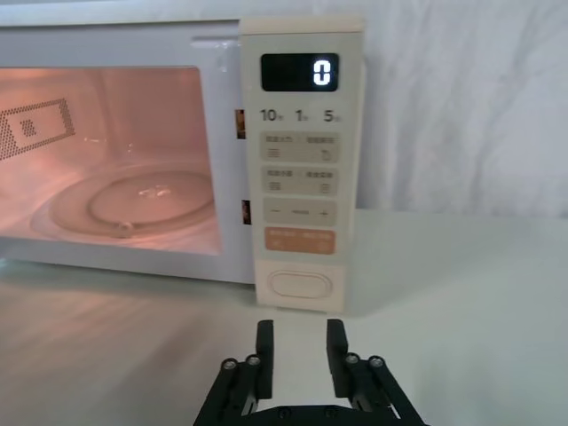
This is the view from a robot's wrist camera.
Is a control panel visible? Yes
At what distance from the camera does pixel (86, 405) appear? Measure in metres. Tell me briefly. 0.255 m.
Find the difference in distance from the camera, pixel (32, 125) versus pixel (214, 84). Measure in metres. Tell me briefly. 0.215 m more distance.
Where in the image do you see the display, and how far from the camera (in metres)? (312, 73), 0.230 m
